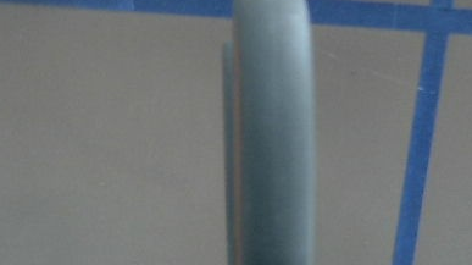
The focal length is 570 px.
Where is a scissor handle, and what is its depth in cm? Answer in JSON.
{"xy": [268, 58], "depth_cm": 9.0}
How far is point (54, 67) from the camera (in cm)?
20.8
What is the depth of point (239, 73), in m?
0.093
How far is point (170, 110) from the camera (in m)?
0.218
